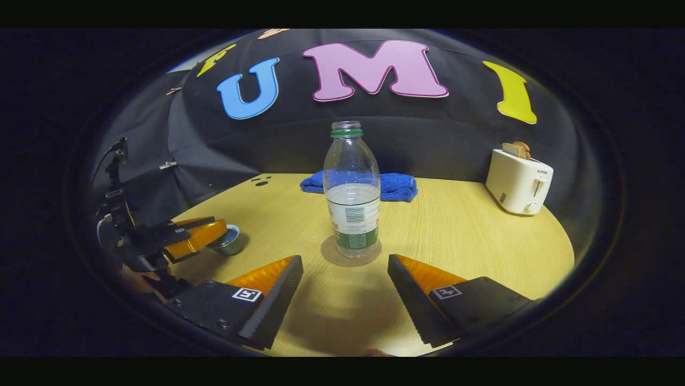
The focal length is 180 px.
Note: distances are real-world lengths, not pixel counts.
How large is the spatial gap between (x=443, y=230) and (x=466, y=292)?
260 mm

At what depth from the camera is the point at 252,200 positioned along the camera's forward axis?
522 millimetres

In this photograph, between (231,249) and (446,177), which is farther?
(446,177)

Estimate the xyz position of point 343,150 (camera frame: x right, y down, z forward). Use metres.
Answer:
(-0.001, -0.057, 0.175)

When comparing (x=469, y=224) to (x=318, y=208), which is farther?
(x=318, y=208)

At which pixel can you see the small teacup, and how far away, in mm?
[231, 244], 258 mm

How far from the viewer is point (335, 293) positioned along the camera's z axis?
0.197 metres

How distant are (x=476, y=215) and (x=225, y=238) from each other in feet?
1.761

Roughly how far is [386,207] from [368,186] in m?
0.236

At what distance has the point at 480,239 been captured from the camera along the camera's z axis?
23.9 cm

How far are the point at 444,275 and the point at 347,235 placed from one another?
0.464 ft

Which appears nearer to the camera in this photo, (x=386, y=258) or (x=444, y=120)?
(x=386, y=258)

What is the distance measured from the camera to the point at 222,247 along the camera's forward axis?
24.4 cm

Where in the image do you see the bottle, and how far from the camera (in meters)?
(351, 198), 0.189 meters

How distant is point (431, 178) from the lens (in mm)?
536

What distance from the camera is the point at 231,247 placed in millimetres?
261

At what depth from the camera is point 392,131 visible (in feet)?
1.524

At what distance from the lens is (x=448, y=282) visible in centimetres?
8.6

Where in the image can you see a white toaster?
[518, 182]

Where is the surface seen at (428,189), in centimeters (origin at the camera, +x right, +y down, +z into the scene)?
(25.5, -2.6, 46.5)

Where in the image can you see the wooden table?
(455, 230)
